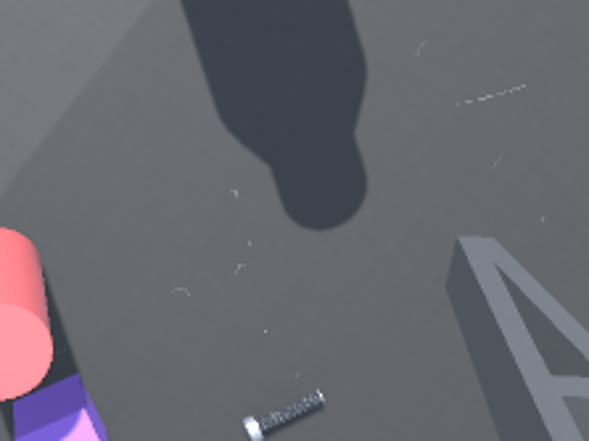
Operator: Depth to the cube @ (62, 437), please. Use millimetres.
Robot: 359mm
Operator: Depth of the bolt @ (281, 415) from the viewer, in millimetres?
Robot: 402mm
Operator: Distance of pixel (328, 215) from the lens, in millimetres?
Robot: 387mm
